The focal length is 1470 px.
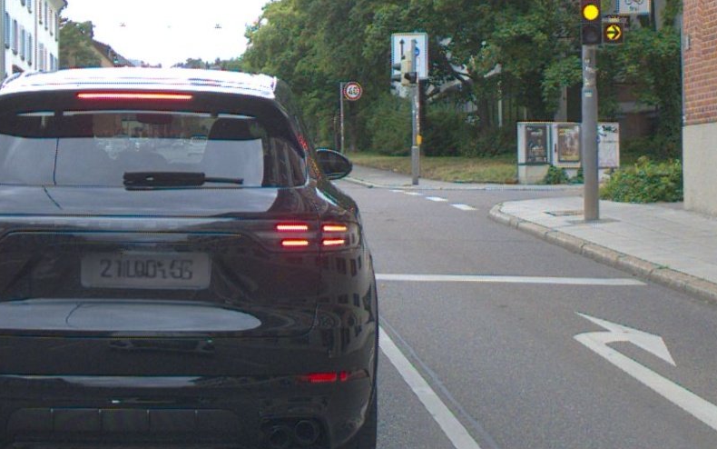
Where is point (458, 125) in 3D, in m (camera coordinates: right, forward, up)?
(4.21, 62.15, 3.97)

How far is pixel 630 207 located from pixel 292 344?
53.8 ft

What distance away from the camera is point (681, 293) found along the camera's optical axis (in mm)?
13303

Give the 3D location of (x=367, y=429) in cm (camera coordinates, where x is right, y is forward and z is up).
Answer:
(3, 551, -72)

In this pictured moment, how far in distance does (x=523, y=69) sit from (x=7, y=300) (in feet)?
121

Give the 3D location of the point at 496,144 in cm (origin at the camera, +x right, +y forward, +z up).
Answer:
(479, 5174, 268)

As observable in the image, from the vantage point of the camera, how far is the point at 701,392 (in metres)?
8.49

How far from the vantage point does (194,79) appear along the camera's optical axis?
576 cm

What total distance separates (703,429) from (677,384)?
3.79 ft

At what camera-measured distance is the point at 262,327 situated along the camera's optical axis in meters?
5.30

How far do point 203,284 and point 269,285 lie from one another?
0.25 meters

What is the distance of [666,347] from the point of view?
10.0 meters

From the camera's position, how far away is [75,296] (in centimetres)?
522

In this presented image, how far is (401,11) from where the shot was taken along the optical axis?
144ft

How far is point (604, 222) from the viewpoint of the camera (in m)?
19.3

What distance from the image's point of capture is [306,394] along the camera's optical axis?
5350 mm
